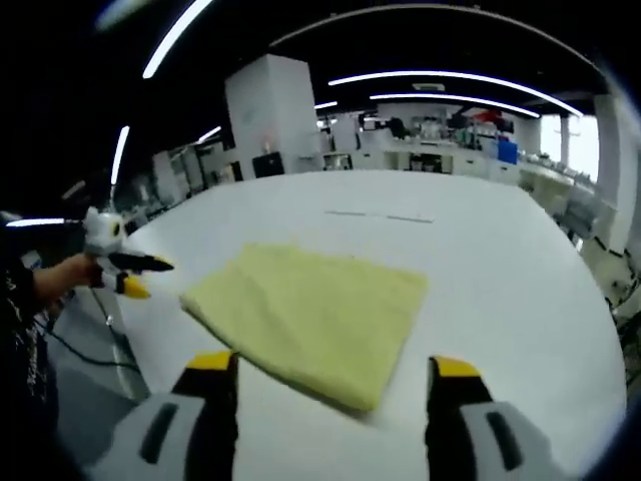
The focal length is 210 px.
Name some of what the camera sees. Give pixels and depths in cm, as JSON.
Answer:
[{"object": "white pillar", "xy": [270, 114], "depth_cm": 251.0}]

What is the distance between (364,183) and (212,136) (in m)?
5.813

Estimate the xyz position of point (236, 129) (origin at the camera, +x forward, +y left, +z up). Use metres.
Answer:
(2.842, 1.565, 2.153)

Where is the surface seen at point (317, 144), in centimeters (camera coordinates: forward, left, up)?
(257.5, 15.3, 152.4)

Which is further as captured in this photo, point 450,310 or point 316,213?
point 316,213

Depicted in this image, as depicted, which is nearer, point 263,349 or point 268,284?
point 263,349

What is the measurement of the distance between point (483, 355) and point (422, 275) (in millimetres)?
163

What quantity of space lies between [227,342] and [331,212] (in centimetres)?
43.3

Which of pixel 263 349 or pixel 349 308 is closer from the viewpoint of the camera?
pixel 263 349

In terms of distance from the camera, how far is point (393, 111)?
4830 millimetres

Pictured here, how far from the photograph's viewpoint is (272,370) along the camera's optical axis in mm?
204

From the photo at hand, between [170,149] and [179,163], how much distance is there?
541 mm

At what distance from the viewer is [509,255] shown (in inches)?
11.79

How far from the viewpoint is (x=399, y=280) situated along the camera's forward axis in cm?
29.7

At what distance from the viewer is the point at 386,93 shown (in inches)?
180.17

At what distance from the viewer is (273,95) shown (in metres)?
2.342

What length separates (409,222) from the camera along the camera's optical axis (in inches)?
18.26

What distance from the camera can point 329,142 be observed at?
102.92 inches
